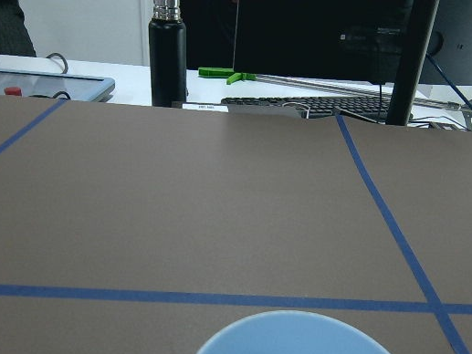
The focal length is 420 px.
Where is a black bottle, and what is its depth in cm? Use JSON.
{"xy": [166, 26], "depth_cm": 76.8}
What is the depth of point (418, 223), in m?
0.39
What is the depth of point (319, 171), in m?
0.47
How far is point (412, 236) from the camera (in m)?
0.37
